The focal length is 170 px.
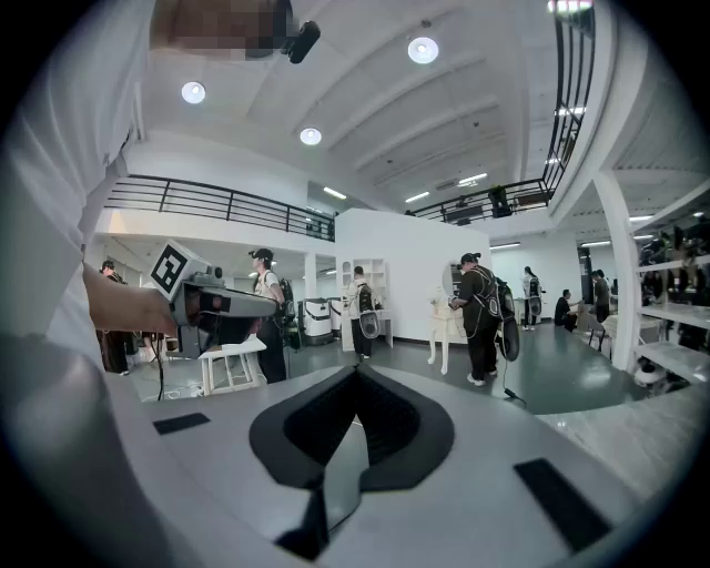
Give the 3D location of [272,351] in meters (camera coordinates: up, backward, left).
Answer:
(-0.690, -1.532, 0.839)

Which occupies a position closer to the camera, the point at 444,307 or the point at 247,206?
the point at 444,307

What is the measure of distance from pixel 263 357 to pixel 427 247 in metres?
3.11

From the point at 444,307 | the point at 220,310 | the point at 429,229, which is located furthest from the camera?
the point at 429,229

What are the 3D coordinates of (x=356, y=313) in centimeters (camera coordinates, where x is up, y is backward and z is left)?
(-53.5, -291.2, -2.3)

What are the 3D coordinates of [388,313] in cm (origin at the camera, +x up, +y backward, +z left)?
(-63.3, -341.8, -69.6)

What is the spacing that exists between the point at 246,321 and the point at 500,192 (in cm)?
558.6

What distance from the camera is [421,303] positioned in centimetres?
312.0

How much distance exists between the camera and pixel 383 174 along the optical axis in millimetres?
5461

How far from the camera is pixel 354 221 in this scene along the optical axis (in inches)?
167.52

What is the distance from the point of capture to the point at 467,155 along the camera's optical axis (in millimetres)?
4056

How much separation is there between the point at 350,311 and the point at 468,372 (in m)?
2.12

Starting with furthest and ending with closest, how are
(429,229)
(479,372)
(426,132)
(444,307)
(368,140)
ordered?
(368,140)
(426,132)
(429,229)
(444,307)
(479,372)

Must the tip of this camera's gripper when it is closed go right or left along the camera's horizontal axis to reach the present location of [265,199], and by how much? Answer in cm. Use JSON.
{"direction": "left", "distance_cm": 219.0}

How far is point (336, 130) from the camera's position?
149.36 inches

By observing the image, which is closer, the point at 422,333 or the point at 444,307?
the point at 444,307

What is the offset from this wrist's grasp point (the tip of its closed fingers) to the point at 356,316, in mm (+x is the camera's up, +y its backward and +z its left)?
(-543, -2813, -30)

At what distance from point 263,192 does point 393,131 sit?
13.165 ft

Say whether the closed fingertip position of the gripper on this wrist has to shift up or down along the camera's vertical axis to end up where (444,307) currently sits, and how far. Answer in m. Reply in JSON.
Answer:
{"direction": "down", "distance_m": 0.293}

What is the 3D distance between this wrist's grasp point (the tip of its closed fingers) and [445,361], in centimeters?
239.4

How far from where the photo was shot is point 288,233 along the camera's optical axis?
389.5 centimetres

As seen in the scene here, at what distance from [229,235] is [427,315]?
432.2 centimetres

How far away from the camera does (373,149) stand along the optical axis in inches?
177.16

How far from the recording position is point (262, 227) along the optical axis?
11.309ft

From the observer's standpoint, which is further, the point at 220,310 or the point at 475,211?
the point at 475,211

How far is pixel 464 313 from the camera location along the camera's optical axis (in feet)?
5.51

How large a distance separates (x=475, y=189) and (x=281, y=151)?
6771mm
